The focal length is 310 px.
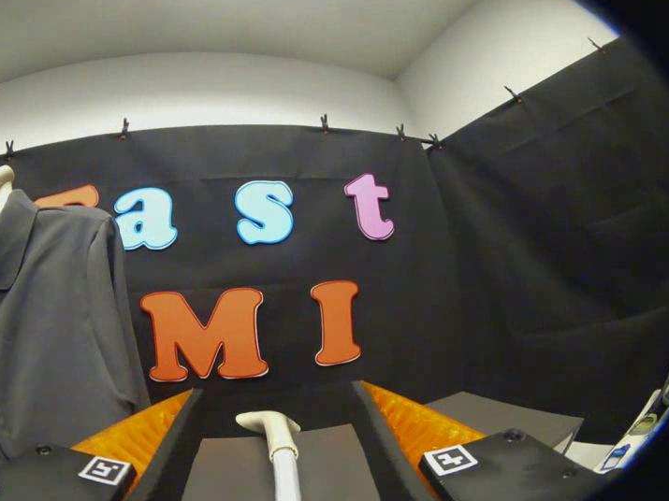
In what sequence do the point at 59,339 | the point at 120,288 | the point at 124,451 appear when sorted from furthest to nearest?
the point at 120,288
the point at 59,339
the point at 124,451

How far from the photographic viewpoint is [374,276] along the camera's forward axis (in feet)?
3.490

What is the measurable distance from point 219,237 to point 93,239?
2.198 ft

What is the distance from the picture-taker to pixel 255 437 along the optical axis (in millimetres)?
441

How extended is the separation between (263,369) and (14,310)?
77.0cm

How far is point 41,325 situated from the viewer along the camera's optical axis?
187 millimetres

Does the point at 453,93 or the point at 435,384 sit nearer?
the point at 435,384

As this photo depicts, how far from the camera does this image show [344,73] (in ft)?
7.078

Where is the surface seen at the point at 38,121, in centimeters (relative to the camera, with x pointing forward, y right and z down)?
(107.4, -178.7, -102.1)

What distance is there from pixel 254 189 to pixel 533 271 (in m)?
1.054

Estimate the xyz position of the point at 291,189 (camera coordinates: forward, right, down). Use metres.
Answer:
(1.055, -0.146, -0.249)

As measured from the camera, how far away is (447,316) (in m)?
1.119

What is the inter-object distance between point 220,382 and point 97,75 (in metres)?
2.387

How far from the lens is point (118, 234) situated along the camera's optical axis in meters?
0.290

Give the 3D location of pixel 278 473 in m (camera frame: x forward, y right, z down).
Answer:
(0.245, -0.046, 0.279)

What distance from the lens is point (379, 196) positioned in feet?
3.843

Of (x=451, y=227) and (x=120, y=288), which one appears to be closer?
(x=120, y=288)

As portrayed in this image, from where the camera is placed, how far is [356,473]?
1.012 feet

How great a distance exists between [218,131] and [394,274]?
2.997 feet

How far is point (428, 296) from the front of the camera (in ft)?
3.649

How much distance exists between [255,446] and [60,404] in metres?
0.347

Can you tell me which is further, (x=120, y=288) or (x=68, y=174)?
(x=68, y=174)

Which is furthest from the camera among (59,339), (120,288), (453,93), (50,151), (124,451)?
(453,93)
